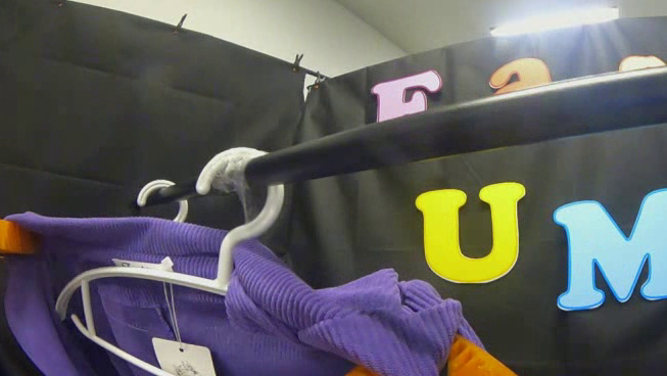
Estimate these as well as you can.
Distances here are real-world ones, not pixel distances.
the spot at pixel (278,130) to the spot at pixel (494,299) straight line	107.5 cm
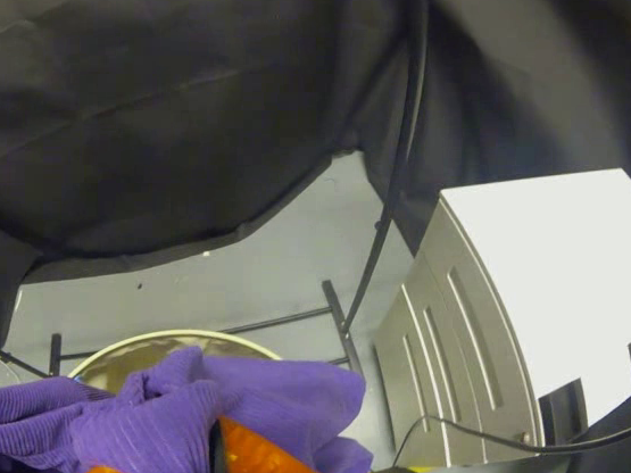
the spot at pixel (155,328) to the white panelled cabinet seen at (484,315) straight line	78.1 cm
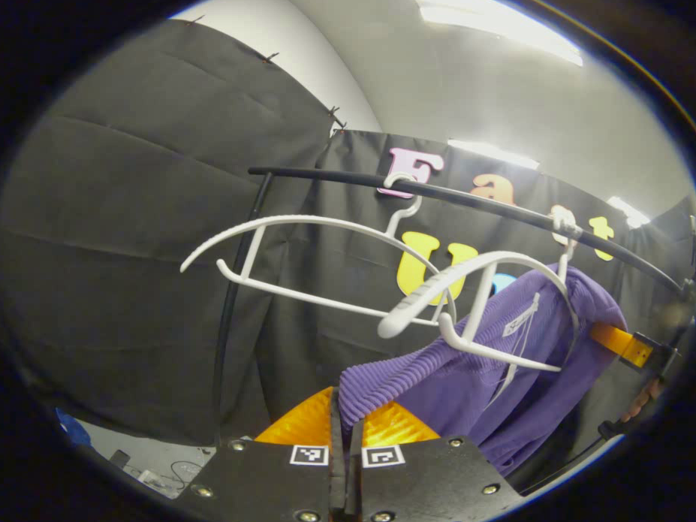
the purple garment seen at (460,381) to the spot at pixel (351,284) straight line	82.8 cm
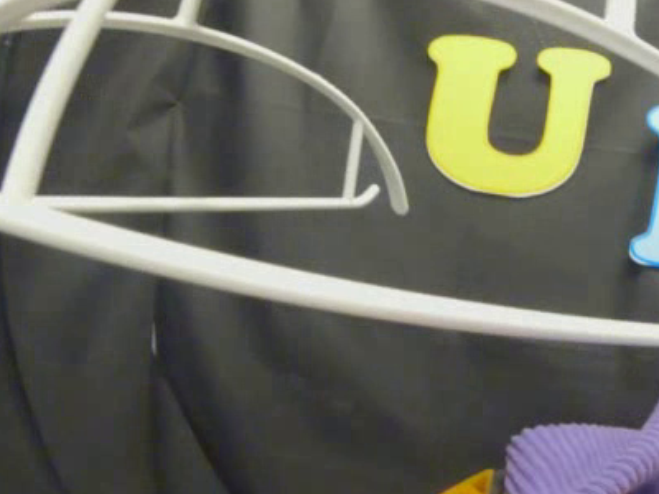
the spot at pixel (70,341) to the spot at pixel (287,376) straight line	40.6 cm
